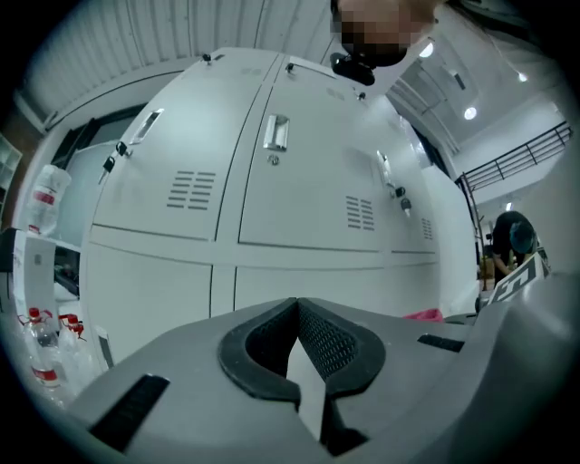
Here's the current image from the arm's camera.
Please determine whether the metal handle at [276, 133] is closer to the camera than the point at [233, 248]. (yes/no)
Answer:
No.
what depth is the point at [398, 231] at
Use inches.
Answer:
Approximately 9.8 in.
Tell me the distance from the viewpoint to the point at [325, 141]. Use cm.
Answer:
Approximately 24.3 cm.
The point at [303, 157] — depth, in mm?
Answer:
Approximately 219 mm.
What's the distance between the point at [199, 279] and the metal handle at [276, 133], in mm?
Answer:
Approximately 260 mm.
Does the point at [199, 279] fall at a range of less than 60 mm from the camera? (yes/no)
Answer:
No.
